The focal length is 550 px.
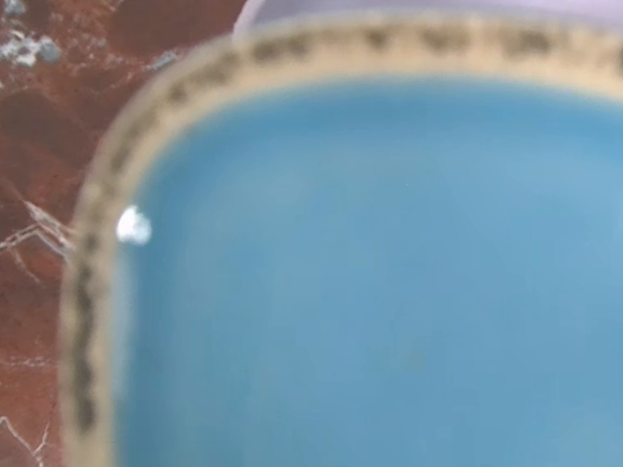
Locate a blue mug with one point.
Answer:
[450, 393]

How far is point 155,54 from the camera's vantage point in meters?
0.15

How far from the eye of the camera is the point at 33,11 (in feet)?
0.53

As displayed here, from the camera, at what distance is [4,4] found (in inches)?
6.40

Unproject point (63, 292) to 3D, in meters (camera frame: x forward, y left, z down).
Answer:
(0.164, 0.063, 0.016)

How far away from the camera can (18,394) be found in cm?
16.9

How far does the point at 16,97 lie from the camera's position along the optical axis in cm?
16.3

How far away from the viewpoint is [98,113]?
0.16 metres

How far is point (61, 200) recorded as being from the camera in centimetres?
16.2

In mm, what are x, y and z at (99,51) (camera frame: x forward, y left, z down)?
(157, 50, -41)

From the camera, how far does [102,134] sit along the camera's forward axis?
15.8cm
